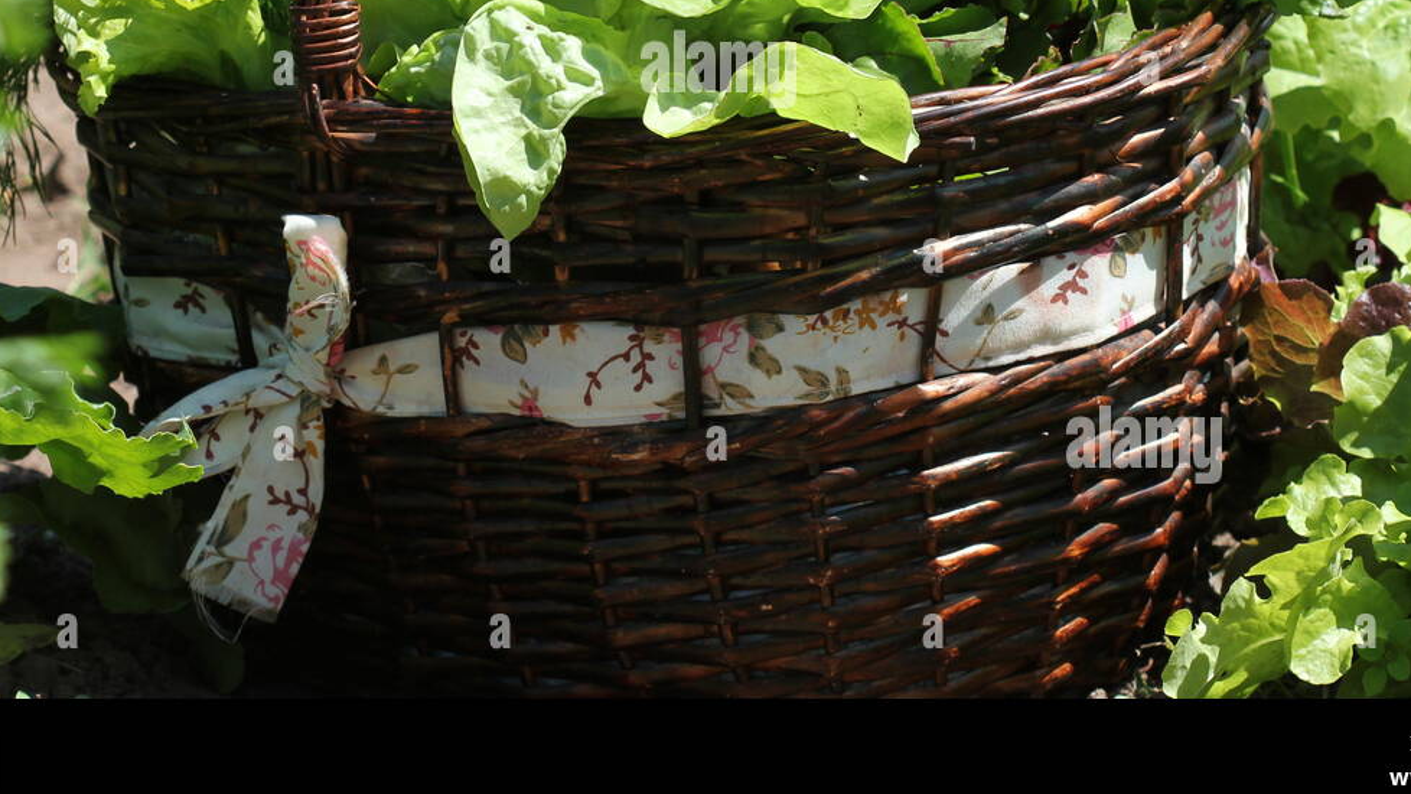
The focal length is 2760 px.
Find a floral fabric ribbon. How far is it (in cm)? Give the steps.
Position in the image: (599, 370)
Opposite edges: (157, 426), (1245, 247)
Apparent size = sqrt((1245 - 157)**2 + (426 - 247)**2) = 1103 px
True size ~ 36.3 cm
Depth = focal length * true size / apparent size = 2760 * 36.3 / 1103 = 90.8 cm
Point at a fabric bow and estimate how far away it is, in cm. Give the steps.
Position in the image: (279, 432)
Opposite edges: (230, 608), (338, 221)
Apparent size = sqrt((338 - 230)**2 + (608 - 221)**2) = 402 px
True size ~ 13.4 cm
Depth = focal length * true size / apparent size = 2760 * 13.4 / 402 = 92.0 cm
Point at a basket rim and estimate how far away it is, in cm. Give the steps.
Position in the image: (737, 134)
Opposite edges: (81, 116), (1263, 32)
Apparent size = sqrt((1263 - 81)**2 + (116 - 32)**2) = 1185 px
True size ~ 38.3 cm
Depth = focal length * true size / apparent size = 2760 * 38.3 / 1185 = 89.2 cm
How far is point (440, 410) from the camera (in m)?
0.912
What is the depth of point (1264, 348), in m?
1.021
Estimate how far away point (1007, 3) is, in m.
0.934
